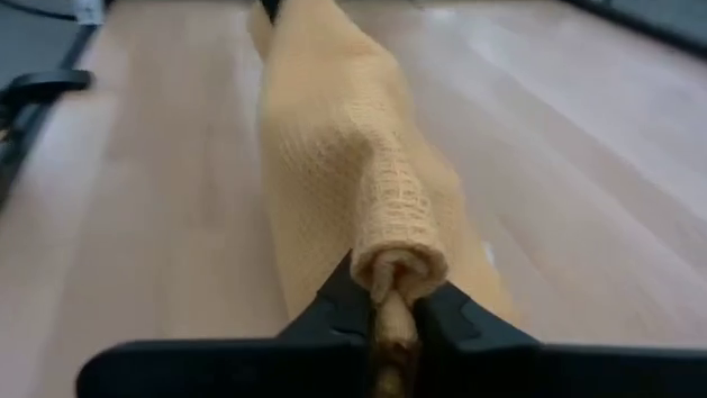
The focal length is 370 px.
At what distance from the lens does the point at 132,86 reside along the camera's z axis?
12.25 inches

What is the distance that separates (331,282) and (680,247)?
250mm

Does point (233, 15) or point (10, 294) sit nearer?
point (10, 294)

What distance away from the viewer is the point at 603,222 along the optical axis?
23.6cm

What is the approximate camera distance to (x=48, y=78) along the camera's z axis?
29.4cm

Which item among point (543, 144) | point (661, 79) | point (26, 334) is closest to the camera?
point (26, 334)

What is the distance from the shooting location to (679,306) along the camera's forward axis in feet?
0.63

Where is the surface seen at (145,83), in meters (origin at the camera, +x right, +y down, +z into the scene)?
(-0.182, -0.101, 0.316)

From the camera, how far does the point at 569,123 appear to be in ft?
1.08

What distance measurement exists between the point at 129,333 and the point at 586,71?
507 mm

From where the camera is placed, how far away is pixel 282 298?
0.18m

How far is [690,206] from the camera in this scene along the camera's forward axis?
0.839ft

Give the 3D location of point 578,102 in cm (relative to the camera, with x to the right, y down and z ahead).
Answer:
(22.5, -9.6, 36.4)

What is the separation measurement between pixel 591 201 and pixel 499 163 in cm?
6.6

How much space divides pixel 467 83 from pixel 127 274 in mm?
339

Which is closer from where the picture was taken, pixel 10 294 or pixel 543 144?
pixel 10 294

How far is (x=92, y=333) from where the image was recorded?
15.5 cm

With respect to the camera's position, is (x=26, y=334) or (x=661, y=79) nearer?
(x=26, y=334)

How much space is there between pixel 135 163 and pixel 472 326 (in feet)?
0.80

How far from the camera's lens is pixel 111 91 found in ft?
0.99

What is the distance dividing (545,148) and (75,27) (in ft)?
1.63

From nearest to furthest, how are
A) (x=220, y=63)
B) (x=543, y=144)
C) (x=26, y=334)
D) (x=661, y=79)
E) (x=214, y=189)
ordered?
(x=26, y=334) < (x=214, y=189) < (x=543, y=144) < (x=220, y=63) < (x=661, y=79)

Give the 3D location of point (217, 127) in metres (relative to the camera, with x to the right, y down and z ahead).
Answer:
(-0.104, -0.054, 0.277)
